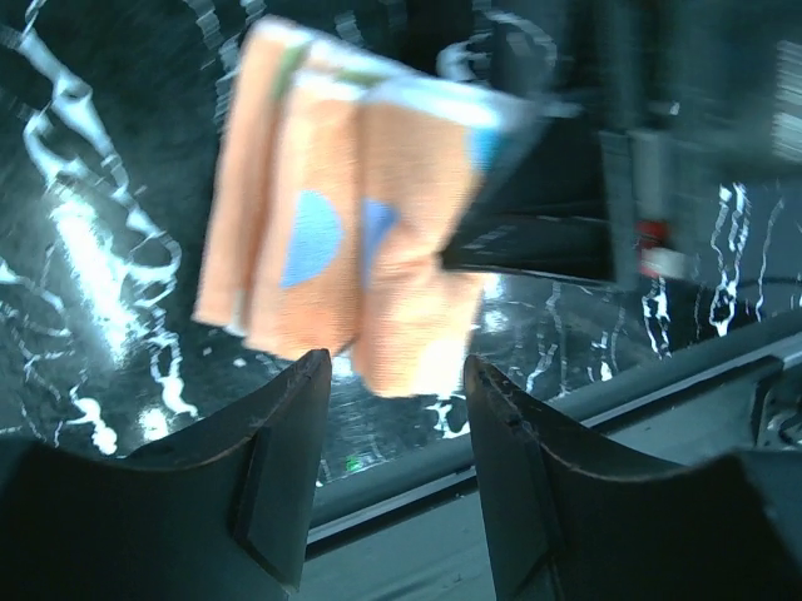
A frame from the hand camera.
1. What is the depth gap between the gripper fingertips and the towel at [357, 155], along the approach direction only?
9.3 centimetres.
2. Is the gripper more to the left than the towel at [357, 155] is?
Nope.
